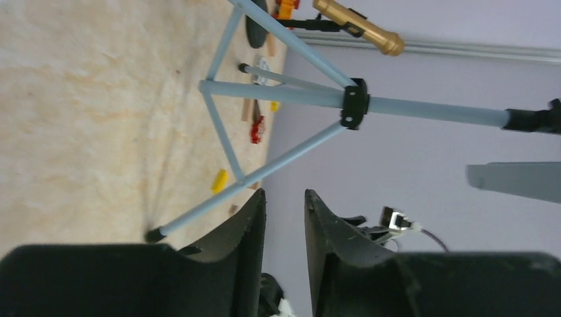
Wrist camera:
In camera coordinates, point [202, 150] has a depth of 50.3 centimetres.
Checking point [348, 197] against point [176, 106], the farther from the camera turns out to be point [348, 197].
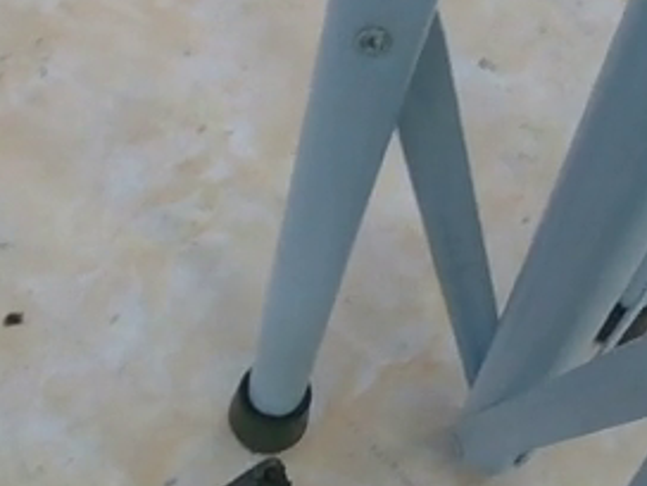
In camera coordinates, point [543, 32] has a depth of 34.7 centimetres.
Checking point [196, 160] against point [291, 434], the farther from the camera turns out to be point [196, 160].
